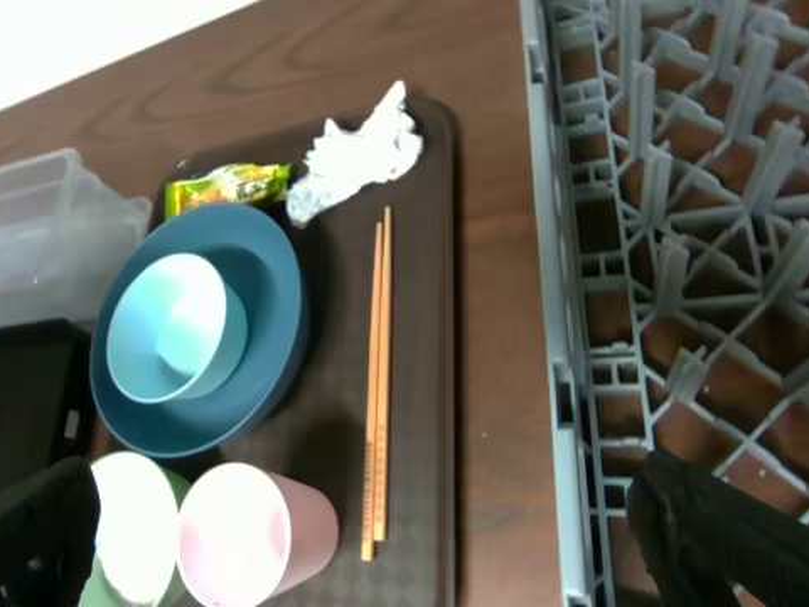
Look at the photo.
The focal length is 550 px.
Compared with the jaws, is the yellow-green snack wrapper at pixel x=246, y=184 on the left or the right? Left
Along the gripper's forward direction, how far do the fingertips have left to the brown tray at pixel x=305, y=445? 24.3 cm
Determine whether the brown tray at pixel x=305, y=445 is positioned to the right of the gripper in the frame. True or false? False
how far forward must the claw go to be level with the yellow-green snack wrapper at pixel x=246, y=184 41.9 cm
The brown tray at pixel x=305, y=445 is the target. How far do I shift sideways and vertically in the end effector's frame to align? Left: 3.7 cm / down: 18.7 cm
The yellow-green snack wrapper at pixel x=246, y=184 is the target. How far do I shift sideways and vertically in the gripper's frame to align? Left: 10.1 cm / down: 3.8 cm
